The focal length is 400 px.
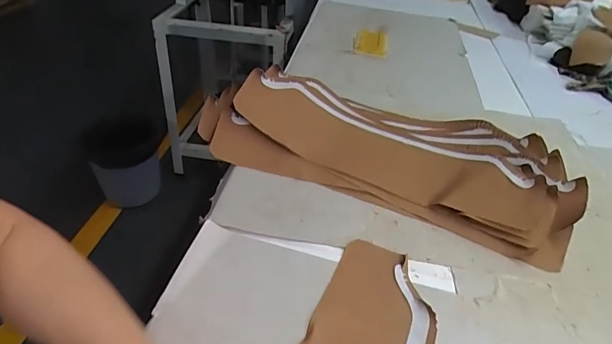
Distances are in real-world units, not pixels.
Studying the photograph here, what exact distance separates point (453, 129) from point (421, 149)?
70 millimetres

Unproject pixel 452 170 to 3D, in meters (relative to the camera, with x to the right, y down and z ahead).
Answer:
(0.189, -0.002, 0.528)

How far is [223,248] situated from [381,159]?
249 mm

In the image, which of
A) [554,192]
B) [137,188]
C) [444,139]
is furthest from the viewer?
[137,188]

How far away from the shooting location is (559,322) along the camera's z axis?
0.40 m

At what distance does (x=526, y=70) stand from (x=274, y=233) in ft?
2.51

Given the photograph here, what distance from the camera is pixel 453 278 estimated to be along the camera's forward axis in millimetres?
429

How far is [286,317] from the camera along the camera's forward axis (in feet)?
1.20

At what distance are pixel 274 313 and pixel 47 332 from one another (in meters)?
0.18

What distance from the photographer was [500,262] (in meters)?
0.46

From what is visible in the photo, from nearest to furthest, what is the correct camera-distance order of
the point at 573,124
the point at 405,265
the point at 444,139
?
the point at 405,265
the point at 444,139
the point at 573,124

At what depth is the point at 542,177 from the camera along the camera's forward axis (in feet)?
1.59

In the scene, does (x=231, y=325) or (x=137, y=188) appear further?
(x=137, y=188)

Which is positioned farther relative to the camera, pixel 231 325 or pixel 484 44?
pixel 484 44

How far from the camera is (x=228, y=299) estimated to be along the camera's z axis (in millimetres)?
373

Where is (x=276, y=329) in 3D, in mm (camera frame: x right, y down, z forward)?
(-26, 138, 354)

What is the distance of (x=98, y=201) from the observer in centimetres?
151.8

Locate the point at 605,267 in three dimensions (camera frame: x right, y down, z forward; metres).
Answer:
(0.337, 0.107, 0.466)

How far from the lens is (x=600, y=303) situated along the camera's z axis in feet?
1.40

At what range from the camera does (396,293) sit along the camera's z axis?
1.308 feet

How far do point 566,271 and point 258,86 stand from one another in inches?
17.01

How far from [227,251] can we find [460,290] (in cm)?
24.1

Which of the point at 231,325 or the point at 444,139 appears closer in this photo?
the point at 231,325
